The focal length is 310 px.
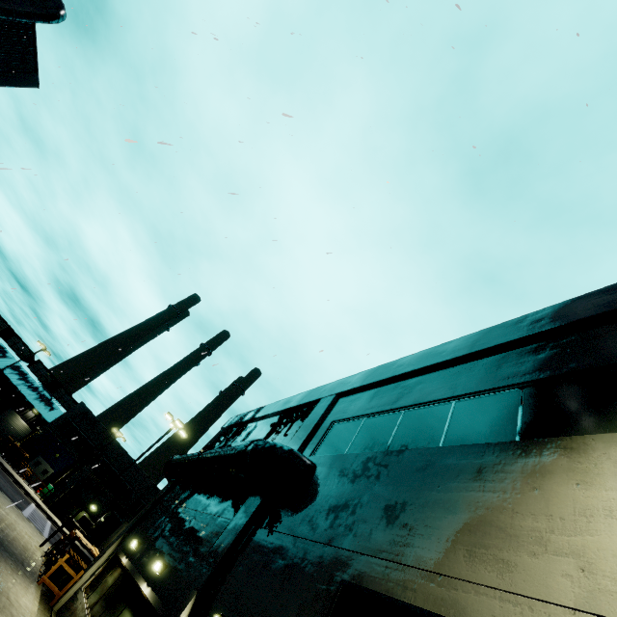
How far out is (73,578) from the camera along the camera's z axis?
13.8 meters

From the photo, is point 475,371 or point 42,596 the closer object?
point 475,371

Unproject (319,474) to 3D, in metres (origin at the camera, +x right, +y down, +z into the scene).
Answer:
(0.30, 4.46, 8.27)

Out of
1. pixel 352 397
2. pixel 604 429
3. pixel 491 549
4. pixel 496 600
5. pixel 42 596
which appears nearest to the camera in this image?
pixel 496 600

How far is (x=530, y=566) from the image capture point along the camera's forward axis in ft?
11.9

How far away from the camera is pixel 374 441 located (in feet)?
26.6

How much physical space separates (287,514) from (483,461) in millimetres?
4983

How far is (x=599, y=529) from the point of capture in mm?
3490

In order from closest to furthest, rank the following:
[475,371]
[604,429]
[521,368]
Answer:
1. [604,429]
2. [521,368]
3. [475,371]

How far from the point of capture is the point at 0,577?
10.4 metres

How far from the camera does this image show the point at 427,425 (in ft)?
23.7

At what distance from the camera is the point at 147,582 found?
31.5 feet

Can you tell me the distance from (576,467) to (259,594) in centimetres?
608

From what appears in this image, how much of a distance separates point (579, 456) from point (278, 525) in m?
6.49

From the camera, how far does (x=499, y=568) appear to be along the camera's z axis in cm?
381

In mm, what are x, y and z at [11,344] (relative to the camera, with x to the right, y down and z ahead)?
(-51818, 6299, 53750)

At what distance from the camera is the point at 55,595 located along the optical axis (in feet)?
46.8

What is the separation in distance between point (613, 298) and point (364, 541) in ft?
21.8

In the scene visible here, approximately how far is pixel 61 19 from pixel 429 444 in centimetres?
2794

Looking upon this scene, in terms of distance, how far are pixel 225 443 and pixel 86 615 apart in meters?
7.79

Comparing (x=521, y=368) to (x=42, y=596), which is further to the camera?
(x=42, y=596)

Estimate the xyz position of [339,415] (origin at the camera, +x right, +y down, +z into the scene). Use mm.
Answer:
(1071, 3642, 10547)

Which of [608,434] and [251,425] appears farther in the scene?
[251,425]
